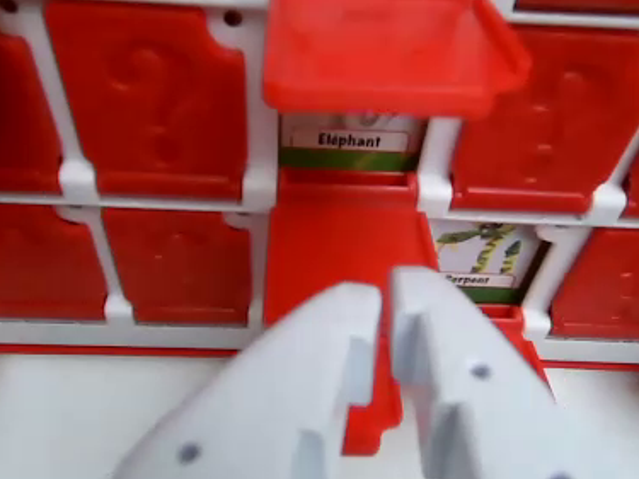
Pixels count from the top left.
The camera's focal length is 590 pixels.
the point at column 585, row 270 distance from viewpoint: 12.3 cm.
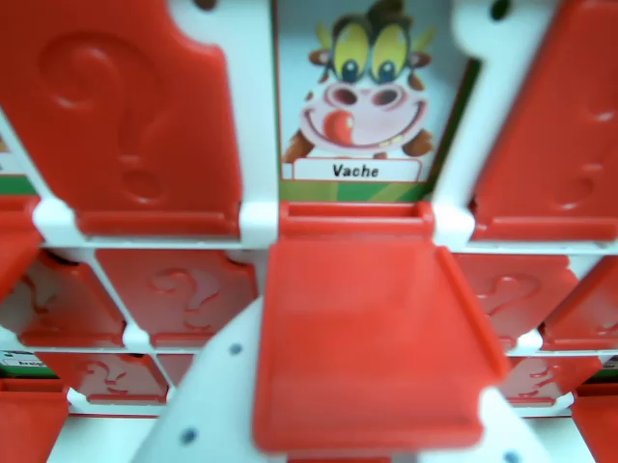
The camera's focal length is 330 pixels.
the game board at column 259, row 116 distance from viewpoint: 4.8 cm.
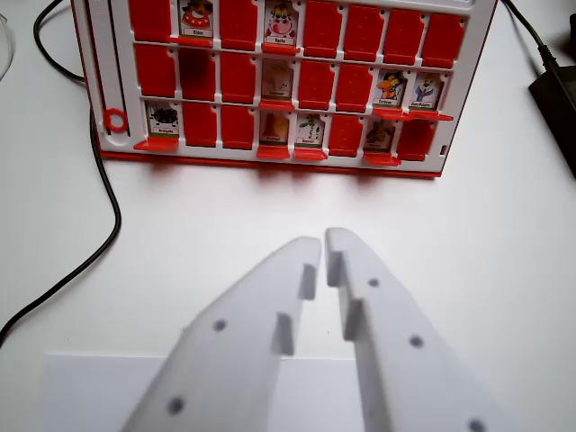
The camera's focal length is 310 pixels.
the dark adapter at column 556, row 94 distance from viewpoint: 32.8 cm.
